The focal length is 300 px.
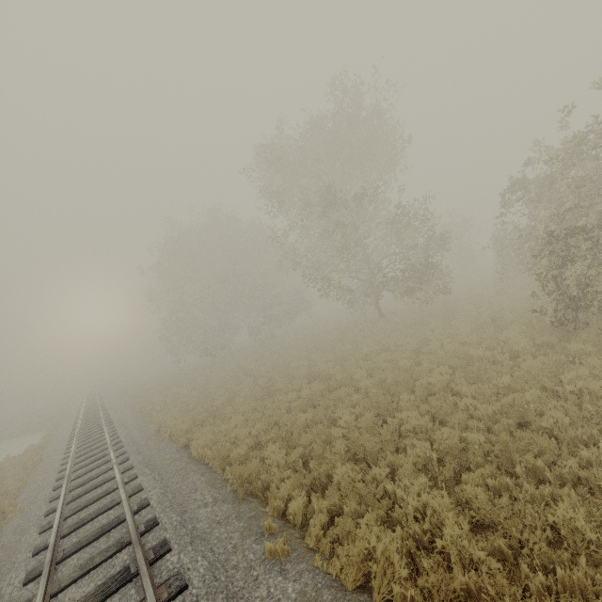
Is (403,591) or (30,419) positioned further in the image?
(30,419)

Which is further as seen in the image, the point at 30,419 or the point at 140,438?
the point at 30,419

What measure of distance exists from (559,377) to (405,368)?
14.6 feet

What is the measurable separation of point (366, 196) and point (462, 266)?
77.4 ft

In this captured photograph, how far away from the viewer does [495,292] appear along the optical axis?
63.3 feet

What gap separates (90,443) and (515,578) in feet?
64.6

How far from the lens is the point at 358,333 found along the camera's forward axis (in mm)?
22031

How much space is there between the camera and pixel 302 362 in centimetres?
1822

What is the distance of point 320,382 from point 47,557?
9.48 meters

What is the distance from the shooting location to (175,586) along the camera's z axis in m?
4.76

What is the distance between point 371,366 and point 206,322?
3067cm

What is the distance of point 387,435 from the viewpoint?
7.15 m

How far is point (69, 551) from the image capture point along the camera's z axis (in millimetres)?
6777

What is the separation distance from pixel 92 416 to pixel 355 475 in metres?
27.7

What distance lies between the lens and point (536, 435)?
19.2 ft

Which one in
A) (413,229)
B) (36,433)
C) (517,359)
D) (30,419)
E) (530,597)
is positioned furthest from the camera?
(30,419)

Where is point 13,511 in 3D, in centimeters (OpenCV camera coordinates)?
(-1052, 769, 1102)

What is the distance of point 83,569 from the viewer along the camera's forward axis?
19.6ft

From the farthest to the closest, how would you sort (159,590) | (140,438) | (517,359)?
(140,438) → (517,359) → (159,590)

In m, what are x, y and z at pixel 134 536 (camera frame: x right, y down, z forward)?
(-3.39, 4.81, 6.14)

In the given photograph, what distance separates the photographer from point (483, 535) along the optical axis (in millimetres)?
4523

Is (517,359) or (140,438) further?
(140,438)

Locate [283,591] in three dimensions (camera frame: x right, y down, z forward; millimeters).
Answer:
(-247, 4124, 4277)
